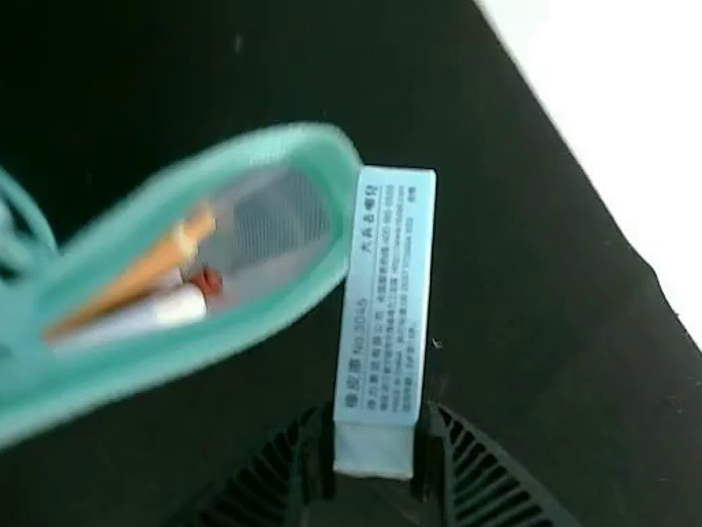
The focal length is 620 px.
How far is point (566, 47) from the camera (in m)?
0.462
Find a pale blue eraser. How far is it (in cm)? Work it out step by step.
Pixel: (385, 292)
Edge pixels: (371, 476), (397, 168)
Size in pixels = √((397 - 371)² + (476 - 168)²) = 309 px
Physical size ≈ 6.9 cm
Distance = focal length × physical size / size in pixels = 620 × 6.9 / 309 = 13.8 cm
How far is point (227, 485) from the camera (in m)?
0.103
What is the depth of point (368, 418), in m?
0.129
